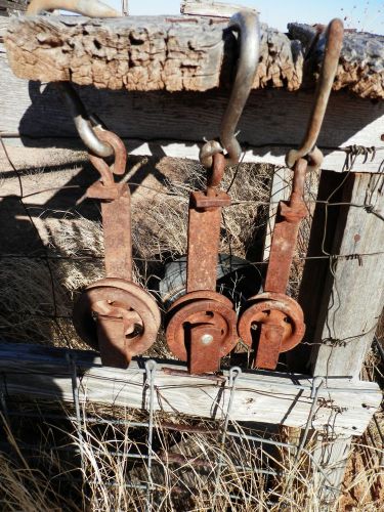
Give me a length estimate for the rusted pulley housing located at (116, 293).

35.9 cm

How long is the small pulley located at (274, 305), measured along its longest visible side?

54.6 cm

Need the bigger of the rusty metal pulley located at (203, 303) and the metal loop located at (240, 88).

The rusty metal pulley

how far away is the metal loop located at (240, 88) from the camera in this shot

76.8 cm

